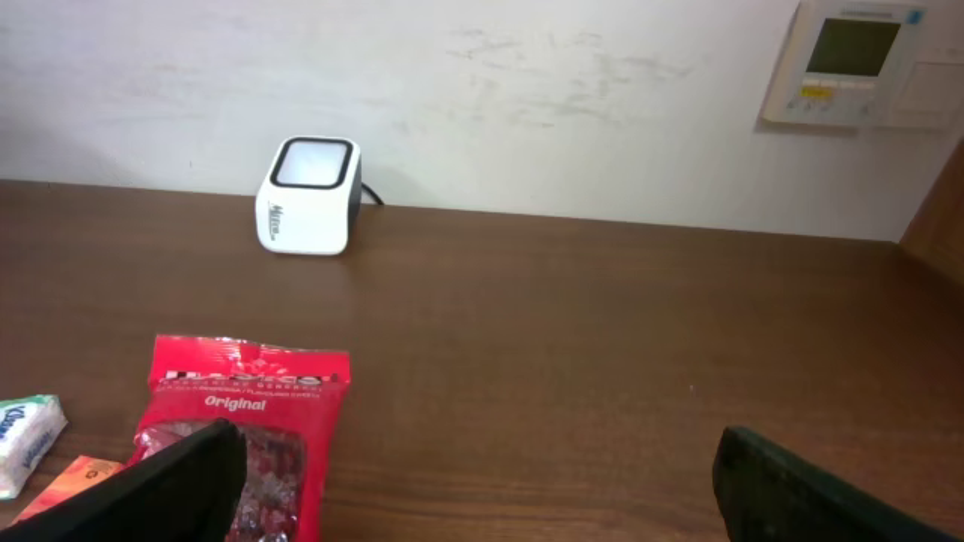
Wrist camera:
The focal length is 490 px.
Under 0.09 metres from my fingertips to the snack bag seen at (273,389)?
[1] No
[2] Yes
[1]

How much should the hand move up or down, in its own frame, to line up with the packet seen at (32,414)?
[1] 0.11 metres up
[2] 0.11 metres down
[2]

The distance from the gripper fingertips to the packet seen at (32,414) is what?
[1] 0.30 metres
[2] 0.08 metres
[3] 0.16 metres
[1]

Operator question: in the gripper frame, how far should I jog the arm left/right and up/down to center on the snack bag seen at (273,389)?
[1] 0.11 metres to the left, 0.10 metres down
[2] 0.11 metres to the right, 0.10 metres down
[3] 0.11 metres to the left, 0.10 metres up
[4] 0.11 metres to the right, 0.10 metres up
[1]

